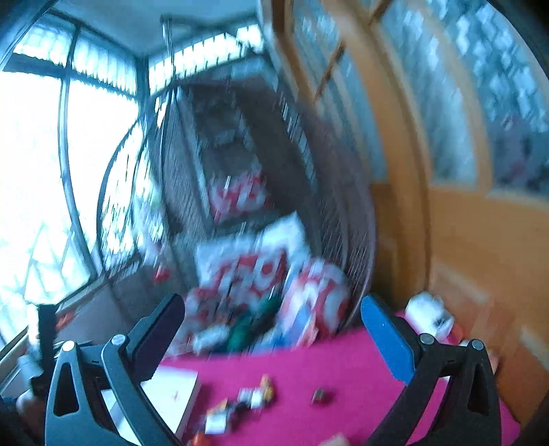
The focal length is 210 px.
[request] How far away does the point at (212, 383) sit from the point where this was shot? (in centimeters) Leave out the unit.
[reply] 44.7
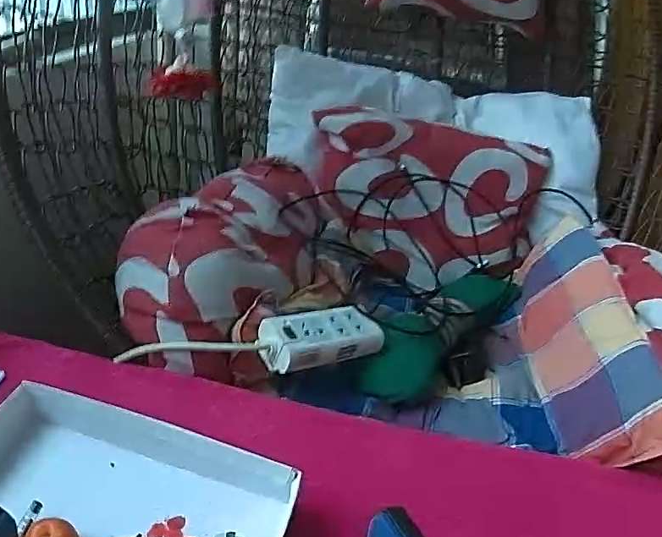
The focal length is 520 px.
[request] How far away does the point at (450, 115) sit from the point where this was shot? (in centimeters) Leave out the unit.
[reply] 87.7
